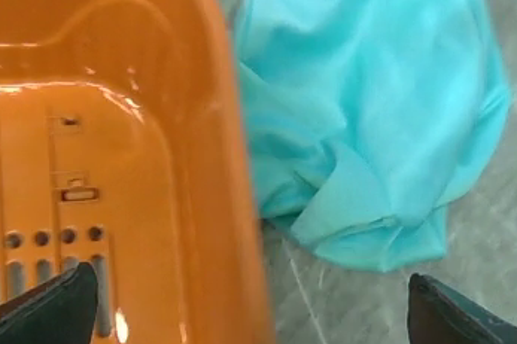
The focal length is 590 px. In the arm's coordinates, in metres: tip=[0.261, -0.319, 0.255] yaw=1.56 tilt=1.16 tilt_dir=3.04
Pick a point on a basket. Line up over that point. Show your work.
Basket: at (18, 110)
Going straight down, the gripper lands at: (188, 338)
Error right in the picture ≈ -0.113 m
Error up in the picture ≈ 0.137 m
Picture right, in the arm's axes = (cos(yaw), sin(yaw)) = (cos(1.56), sin(1.56)) = (0.011, 1.000)
Picture up, in the arm's axes = (-sin(yaw), cos(yaw)) = (-1.000, 0.011)
Move = error right × picture right + error up × picture up = -0.113 × (0.011, 1.000) + 0.137 × (-1.000, 0.011) = (-0.138, -0.111) m
New position = tip + move = (0.261, -0.319) + (-0.138, -0.111) = (0.123, -0.430) m
Distance to move = √((-0.138)² + (-0.111)²) = 0.177 m
Lined up before the move (within 0.02 m)? 0.177 ≥ 0.02, so no
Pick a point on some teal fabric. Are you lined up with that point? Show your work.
Teal fabric: at (376, 93)
Going straight down, the gripper lands at: (188, 338)
Error right in the picture ≈ 0.118 m
Error up in the picture ≈ 0.167 m
Picture right, in the arm's axes = (cos(yaw), sin(yaw)) = (cos(1.56), sin(1.56)) = (0.011, 1.000)
Picture up, in the arm's axes = (-sin(yaw), cos(yaw)) = (-1.000, 0.011)
Move = error right × picture right + error up × picture up = 0.118 × (0.011, 1.000) + 0.167 × (-1.000, 0.011) = (-0.166, 0.120) m
New position = tip + move = (0.261, -0.319) + (-0.166, 0.120) = (0.095, -0.199) m
Distance to move = √((-0.166)² + 0.120²) = 0.205 m
Lined up (within 0.02 m)? 0.205 ≥ 0.02, so no
